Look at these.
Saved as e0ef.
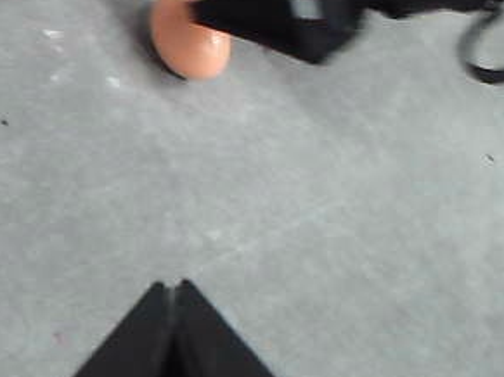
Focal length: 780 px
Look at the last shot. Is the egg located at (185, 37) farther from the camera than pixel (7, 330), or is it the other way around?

The egg located at (185, 37)

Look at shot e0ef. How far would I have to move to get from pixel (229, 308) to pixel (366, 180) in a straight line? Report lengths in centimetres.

14 centimetres

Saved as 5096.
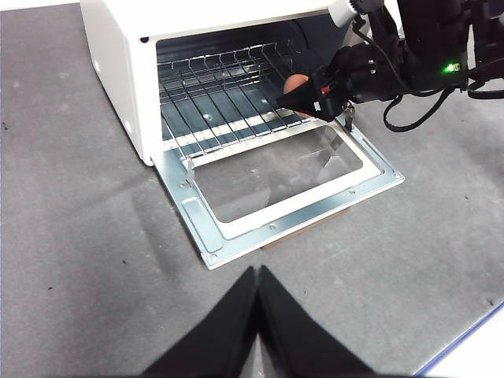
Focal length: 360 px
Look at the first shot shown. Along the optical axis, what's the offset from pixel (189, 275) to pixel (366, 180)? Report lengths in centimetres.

10 centimetres

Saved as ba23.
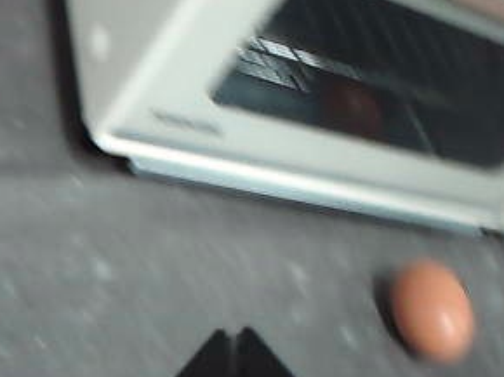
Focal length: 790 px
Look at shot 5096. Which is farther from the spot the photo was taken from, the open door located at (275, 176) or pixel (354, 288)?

The open door located at (275, 176)

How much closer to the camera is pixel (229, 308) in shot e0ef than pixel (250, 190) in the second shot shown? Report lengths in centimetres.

8 centimetres

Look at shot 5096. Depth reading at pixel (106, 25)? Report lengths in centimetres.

36 centimetres

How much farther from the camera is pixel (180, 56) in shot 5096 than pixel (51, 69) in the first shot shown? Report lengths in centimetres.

13 centimetres

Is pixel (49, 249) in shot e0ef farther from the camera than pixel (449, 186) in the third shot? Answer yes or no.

No

